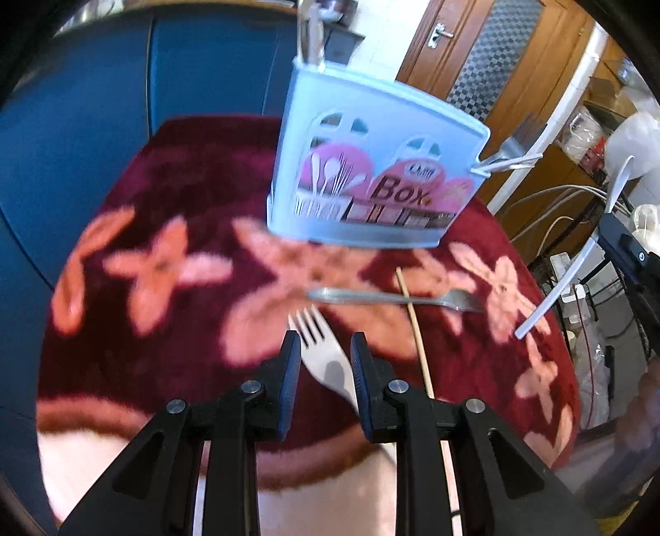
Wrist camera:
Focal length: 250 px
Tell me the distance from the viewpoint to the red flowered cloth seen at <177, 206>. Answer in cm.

Its depth is about 19.8 cm.

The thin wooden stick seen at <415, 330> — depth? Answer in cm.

The depth is 18.1 cm.

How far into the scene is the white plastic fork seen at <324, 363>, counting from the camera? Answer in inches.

Approximately 5.9 in.

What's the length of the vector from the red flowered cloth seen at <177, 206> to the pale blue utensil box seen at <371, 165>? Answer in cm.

About 17.4 cm, straight-line.

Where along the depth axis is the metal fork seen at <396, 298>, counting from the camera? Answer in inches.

7.8 in, roughly.

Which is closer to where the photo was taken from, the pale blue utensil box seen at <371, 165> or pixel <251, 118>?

Looks like the pale blue utensil box seen at <371, 165>.

